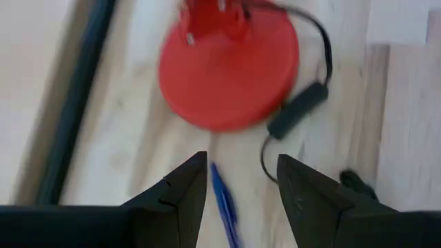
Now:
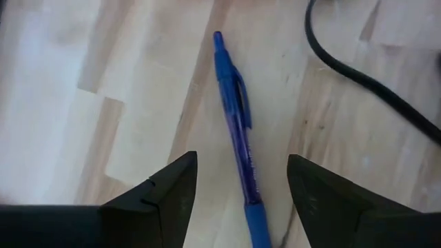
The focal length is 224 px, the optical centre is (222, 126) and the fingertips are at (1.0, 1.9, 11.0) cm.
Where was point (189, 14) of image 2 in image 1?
[195, 148]
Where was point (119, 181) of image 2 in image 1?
out of view
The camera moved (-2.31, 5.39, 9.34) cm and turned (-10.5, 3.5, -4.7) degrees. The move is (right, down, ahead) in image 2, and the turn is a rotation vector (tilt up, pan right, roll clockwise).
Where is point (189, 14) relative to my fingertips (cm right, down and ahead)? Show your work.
In image 1: (195, 148)
Lens distortion: small
With the camera's turn undone = (195, 148) rotated by (10.5, -3.5, 4.7) degrees = (181, 104)
Disparity in y = 104 − 14 = 90 px
Pixels from centre = 104 − 126 = -22 px
Depth = (focal length × move down − pixels from centre × move ahead) / disparity = (224 × 5.39 − (-22) × 9.34) / 90 = (1207.36 − (-205.48)) / 90 = 1412.84 / 90 = 15.7 cm
Right of the camera = (x − centre x) × depth / focal length = (189 − 222) × 15.7 / 224 = -2.3 cm
Down from the camera = (y − centre y) × depth / focal length = (14 − 126) × 15.7 / 224 = -7.8 cm
Offset = (right, down, depth) − fingertips = (-2.3, -7.8, 15.7) − (1.0, 1.9, 11.0) = (-3.3, -9.7, 4.7) cm
Between the fingers? no
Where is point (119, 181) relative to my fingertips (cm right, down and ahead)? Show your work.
In image 1: out of view, so can't triangulate
Depth by eye ≈ 15.7 cm
Right of the camera = (x − centre x) × depth / focal length = (119 − 222) × 15.7 / 224 = -7.2 cm
Down from the camera = (y − centre y) × depth / focal length = (181 − 126) × 15.7 / 224 = 3.9 cm
Offset = (right, down, depth) − fingertips = (-7.2, 3.9, 15.7) − (1.0, 1.9, 11.0) = (-8.2, 2.0, 4.7) cm
Between the fingers? no
